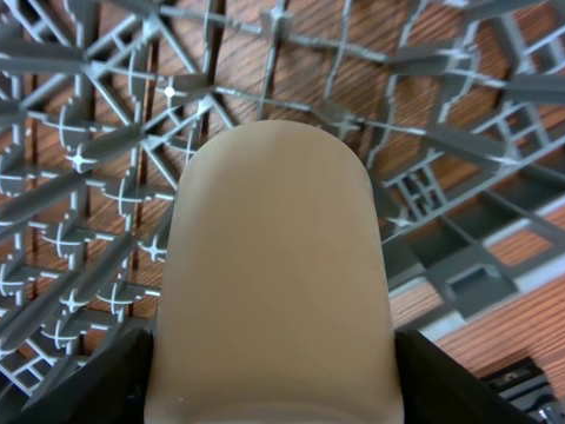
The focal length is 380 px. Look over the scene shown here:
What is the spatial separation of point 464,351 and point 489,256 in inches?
6.03

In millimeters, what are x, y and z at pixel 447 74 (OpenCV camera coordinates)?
(98, -81, 228)

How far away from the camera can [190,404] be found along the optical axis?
6.9cm

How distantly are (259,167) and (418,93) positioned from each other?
0.570ft

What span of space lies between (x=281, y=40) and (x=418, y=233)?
15.0 cm

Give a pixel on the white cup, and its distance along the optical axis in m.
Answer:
(276, 259), 0.084 m

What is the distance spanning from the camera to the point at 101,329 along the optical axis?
0.28 m

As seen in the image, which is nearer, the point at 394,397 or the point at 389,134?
the point at 394,397

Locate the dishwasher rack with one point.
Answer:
(28, 177)

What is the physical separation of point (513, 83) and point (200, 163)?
0.21 meters

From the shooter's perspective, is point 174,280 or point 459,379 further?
point 174,280

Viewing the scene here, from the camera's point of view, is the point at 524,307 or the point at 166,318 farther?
the point at 524,307

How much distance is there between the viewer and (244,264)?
8.4 cm

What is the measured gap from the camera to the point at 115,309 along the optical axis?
0.26 meters

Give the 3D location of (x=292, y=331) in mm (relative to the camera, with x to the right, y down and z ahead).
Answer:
(2, 24, 76)

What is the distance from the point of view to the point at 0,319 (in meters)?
0.26

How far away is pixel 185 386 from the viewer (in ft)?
0.24

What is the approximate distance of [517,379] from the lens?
319 mm

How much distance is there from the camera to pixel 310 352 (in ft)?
0.24
